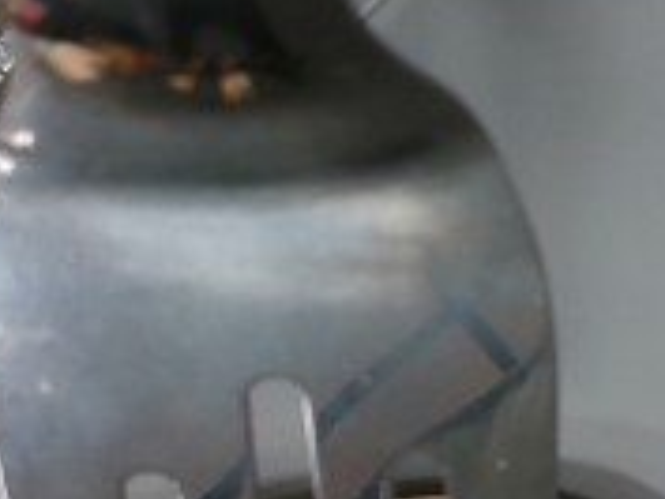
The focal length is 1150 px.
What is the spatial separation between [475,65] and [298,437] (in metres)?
0.072

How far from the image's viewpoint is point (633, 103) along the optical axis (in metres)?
0.172

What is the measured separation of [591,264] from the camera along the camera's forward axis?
7.36 inches

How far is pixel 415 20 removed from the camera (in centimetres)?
16.1

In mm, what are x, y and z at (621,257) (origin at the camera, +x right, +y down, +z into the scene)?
(48, 1, 187)

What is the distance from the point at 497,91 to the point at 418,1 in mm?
19

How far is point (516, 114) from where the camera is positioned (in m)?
0.170

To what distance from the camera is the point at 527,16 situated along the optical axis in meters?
0.162

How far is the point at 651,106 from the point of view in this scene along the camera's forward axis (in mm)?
173

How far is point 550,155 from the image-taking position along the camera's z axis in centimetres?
17.5

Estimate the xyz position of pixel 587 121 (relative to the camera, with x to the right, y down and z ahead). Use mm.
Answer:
(39, -20, 173)

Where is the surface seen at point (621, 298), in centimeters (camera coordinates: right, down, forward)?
(4.9, 0.8, 19.2)

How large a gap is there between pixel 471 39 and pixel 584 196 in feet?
0.112

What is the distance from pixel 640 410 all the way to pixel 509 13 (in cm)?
8.3

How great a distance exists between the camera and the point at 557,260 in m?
0.186

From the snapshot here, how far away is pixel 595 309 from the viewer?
0.631 ft
